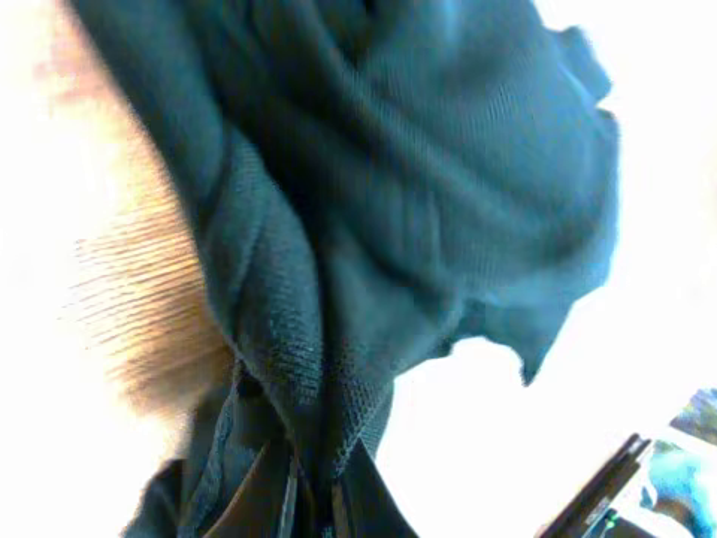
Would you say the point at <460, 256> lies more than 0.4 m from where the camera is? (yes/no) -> no
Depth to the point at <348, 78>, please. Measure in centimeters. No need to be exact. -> 18 cm
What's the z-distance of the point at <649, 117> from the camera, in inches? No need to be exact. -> 16 in
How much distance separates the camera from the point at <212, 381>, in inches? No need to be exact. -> 8 in
